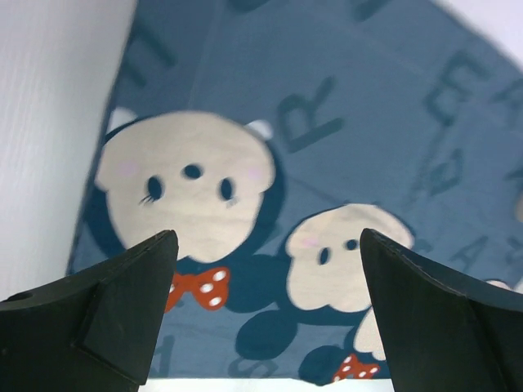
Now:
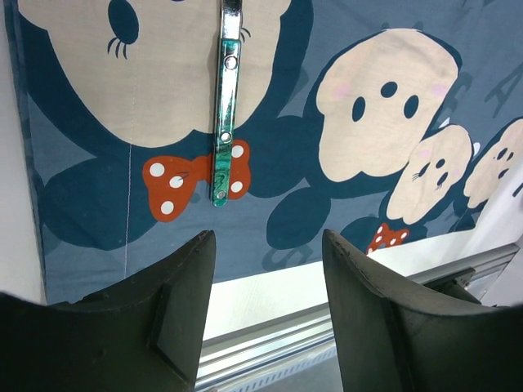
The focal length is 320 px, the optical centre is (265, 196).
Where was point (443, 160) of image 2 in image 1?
hidden
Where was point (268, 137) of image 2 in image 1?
[245, 268]
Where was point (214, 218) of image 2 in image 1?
[192, 322]
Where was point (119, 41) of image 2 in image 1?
[149, 198]
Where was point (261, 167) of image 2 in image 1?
[237, 288]
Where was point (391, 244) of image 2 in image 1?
[361, 377]
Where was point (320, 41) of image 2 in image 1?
[292, 208]
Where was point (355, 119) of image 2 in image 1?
[321, 263]
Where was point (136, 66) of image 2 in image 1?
[157, 213]
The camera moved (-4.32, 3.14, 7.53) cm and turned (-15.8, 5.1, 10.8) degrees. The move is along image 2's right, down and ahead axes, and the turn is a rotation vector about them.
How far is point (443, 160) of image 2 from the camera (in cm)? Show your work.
Same point in image 1: hidden, so can't triangulate
Depth ≈ 36.7 cm
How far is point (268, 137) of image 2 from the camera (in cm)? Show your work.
Same point in image 1: (245, 268)
Lens distortion: small
With the camera's turn undone = (245, 268) rotated by (15.8, -5.1, -10.8) degrees = (222, 184)
Parallax in y = 184 − 137 = 47 px
Pixels from centre = 184 − 196 = -12 px
Depth = (focal length × move down − pixels from centre × move ahead) ÷ parallax = (320 × 3.14 − (-12) × 7.53) ÷ 47 = (1004.8 − (-90.36)) ÷ 47 = 1095.16 ÷ 47 = 23.3 cm
